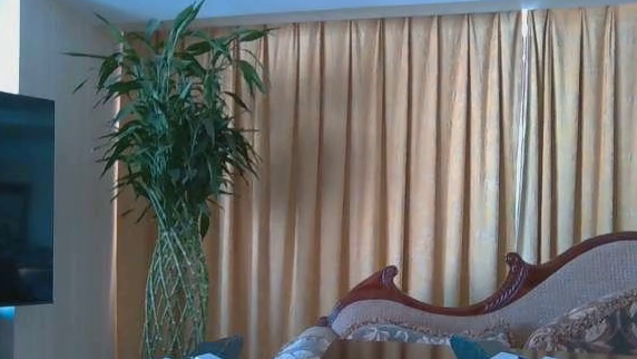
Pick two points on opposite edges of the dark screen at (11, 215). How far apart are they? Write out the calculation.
Real size ≈ 92.3 cm
Endpoints: (11, 94), (11, 306)
Size in the image = 306 - 94 = 212 px
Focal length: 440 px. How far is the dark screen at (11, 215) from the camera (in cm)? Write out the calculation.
Depth = focal length * real size / size in the image = 440 * 92.3 / 212 = 191.6 cm
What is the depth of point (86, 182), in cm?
258.2
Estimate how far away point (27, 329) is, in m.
2.198
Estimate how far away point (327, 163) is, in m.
2.678
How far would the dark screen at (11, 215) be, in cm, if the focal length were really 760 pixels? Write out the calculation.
Depth = focal length * real size / size in the image = 760 * 92.3 / 212 = 330.9 cm
